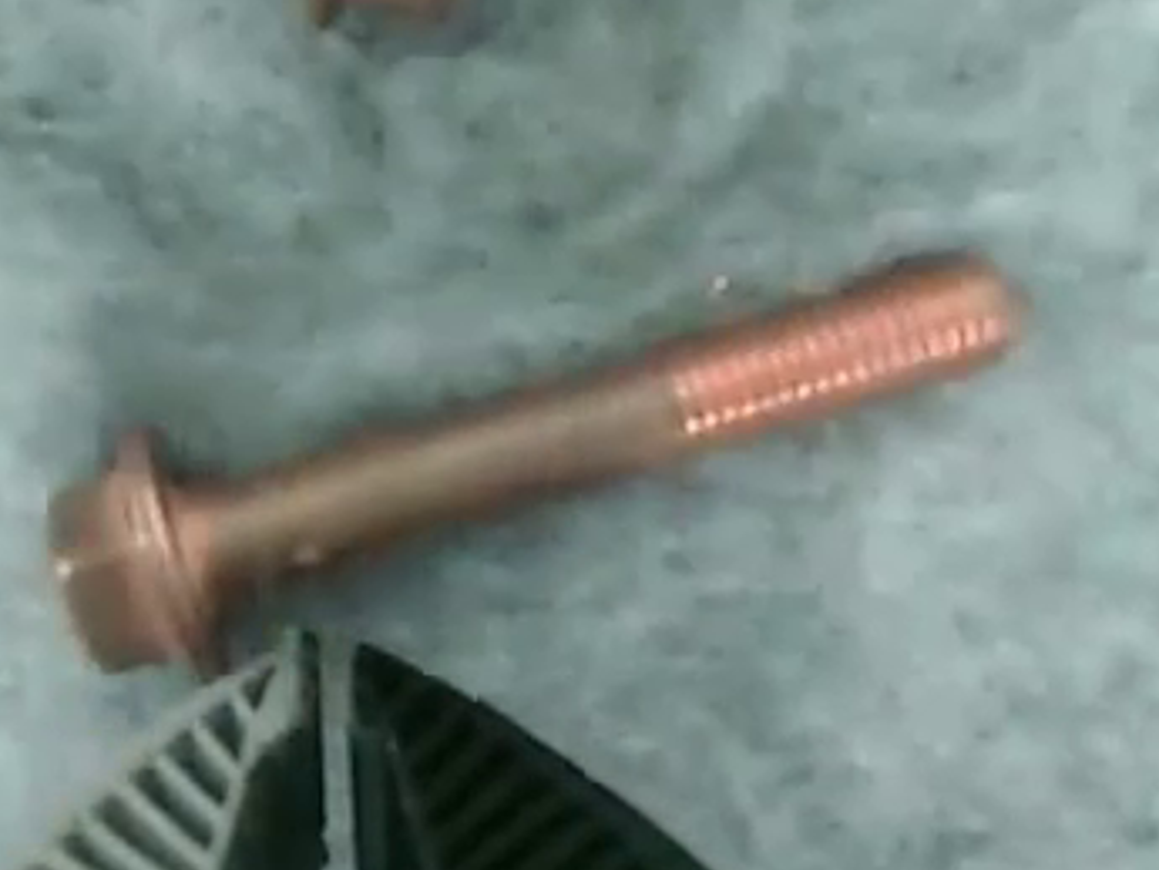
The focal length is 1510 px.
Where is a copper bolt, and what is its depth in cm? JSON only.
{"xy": [152, 555], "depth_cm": 11.6}
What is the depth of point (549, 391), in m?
0.117
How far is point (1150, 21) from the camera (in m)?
0.111
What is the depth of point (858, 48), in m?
0.111
